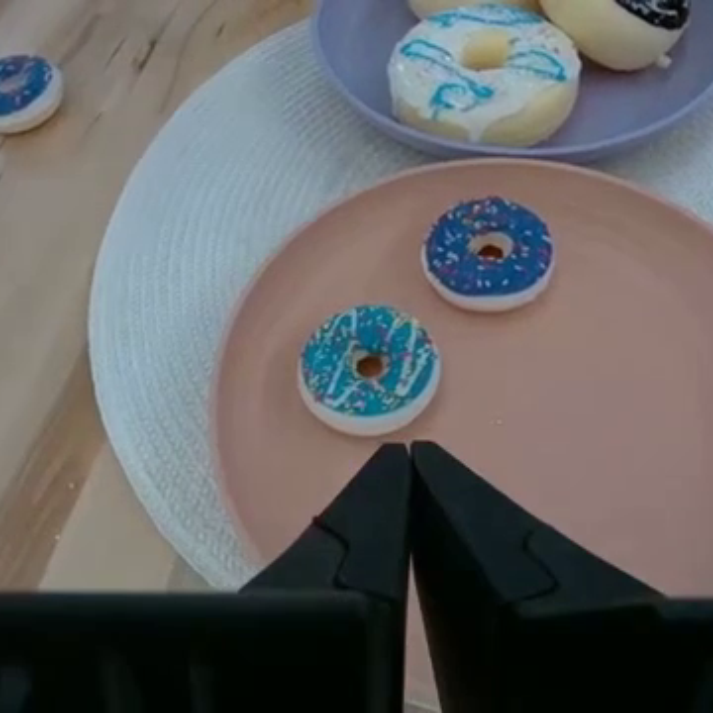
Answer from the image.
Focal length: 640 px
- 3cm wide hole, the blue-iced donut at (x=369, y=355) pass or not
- Nope
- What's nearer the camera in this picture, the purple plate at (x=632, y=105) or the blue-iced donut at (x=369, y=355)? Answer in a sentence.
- Between the purple plate at (x=632, y=105) and the blue-iced donut at (x=369, y=355), the one closer to the camera is the blue-iced donut.
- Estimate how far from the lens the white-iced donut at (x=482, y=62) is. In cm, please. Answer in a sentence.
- The picture puts the white-iced donut at (x=482, y=62) at a depth of 28.0cm.
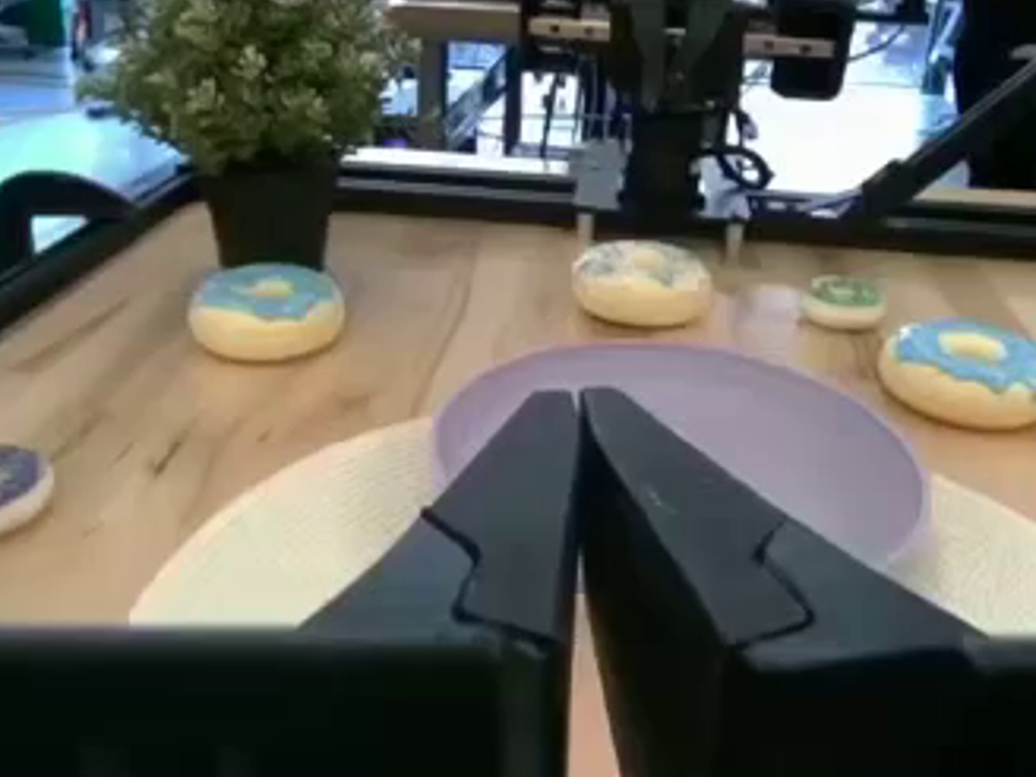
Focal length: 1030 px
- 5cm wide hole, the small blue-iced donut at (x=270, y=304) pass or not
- Nope
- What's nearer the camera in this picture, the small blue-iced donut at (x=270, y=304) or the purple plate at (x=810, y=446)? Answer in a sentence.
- Between the small blue-iced donut at (x=270, y=304) and the purple plate at (x=810, y=446), the one closer to the camera is the purple plate.
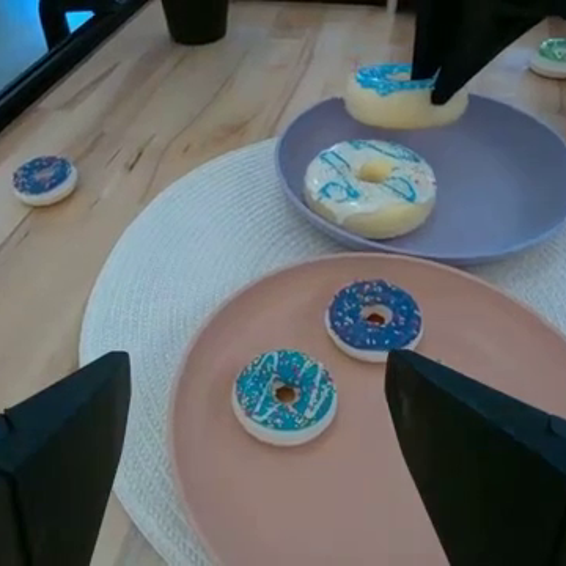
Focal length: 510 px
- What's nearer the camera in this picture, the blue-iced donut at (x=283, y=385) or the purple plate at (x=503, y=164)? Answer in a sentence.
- Between the blue-iced donut at (x=283, y=385) and the purple plate at (x=503, y=164), the one closer to the camera is the blue-iced donut.
